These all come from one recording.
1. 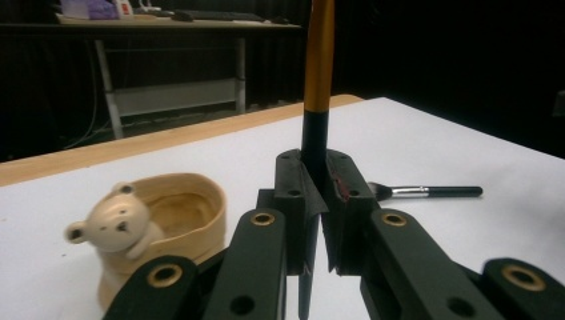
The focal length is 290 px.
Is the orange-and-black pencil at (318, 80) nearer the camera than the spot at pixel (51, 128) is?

yep

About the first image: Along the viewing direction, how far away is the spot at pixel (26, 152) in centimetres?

approximately 134.0 centimetres

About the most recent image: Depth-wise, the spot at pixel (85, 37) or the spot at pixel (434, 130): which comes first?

the spot at pixel (434, 130)

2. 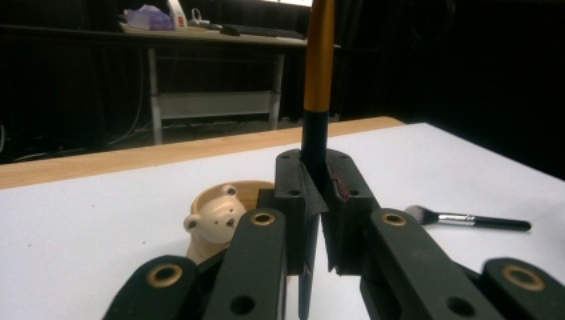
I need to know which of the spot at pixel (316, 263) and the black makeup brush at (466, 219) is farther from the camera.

the black makeup brush at (466, 219)

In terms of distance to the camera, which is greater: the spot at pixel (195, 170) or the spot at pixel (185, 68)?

the spot at pixel (185, 68)

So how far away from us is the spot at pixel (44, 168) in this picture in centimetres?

approximately 36.8 centimetres

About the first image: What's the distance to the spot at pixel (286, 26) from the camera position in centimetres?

approximately 126.9 centimetres

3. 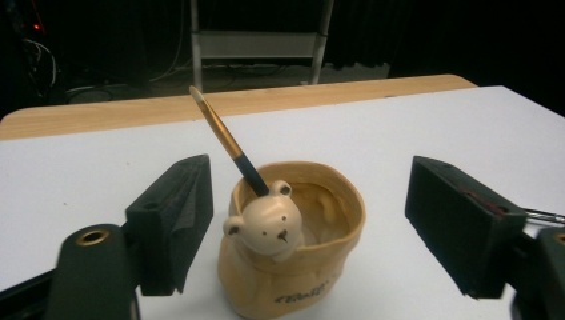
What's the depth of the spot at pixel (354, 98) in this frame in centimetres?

approximately 47.8 centimetres

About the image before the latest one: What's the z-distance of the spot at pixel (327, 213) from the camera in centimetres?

approximately 9.0 centimetres

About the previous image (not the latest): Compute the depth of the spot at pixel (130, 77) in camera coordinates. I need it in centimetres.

approximately 151.0 centimetres

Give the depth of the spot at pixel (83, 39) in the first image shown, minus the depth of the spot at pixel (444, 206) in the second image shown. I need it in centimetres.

47.1 centimetres

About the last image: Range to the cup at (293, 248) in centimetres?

approximately 13.5 centimetres

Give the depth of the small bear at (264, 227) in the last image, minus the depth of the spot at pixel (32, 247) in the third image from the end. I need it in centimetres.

-11.1 centimetres

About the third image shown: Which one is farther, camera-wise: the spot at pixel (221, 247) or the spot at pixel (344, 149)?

the spot at pixel (344, 149)

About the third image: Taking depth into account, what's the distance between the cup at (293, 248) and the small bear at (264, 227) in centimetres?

approximately 2.3 centimetres

